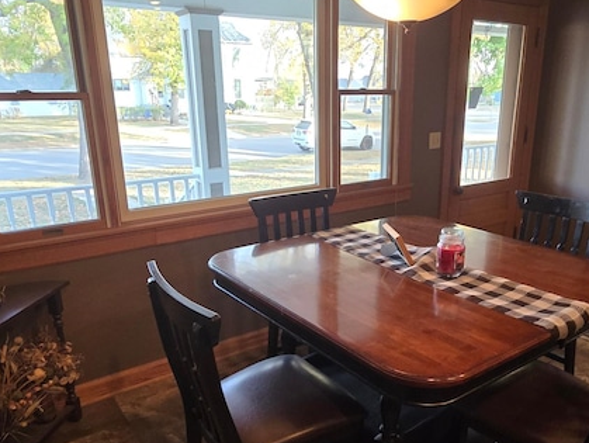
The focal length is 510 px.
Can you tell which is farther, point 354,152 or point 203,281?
point 354,152

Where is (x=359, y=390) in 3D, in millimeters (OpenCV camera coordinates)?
(258, 670, 1947)

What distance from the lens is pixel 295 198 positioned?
8.34 feet

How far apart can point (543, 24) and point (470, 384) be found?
358 cm

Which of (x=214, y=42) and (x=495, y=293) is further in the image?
(x=214, y=42)

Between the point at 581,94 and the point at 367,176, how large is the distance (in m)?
1.82

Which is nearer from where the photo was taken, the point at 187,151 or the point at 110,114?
the point at 110,114

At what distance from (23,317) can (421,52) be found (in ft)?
8.91

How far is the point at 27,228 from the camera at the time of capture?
7.61ft

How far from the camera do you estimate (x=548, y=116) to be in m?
3.96

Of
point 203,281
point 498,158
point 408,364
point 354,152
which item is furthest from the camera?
point 498,158

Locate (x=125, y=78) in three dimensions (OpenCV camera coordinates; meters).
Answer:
(-0.79, -0.67, 2.53)

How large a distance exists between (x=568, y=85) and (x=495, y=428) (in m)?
3.28

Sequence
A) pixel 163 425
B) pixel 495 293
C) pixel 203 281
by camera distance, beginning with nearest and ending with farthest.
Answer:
pixel 495 293 → pixel 163 425 → pixel 203 281

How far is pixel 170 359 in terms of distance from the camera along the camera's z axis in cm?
148

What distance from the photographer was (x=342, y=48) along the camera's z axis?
3.09 metres

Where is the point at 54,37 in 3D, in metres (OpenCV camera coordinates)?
(-1.00, -0.76, 2.28)

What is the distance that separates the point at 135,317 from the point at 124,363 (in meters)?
0.25

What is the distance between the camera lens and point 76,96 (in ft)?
7.66

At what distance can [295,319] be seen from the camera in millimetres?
1534

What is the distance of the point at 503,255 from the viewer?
2.03 m

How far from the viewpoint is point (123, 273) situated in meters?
2.53

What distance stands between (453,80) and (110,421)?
2.96 meters
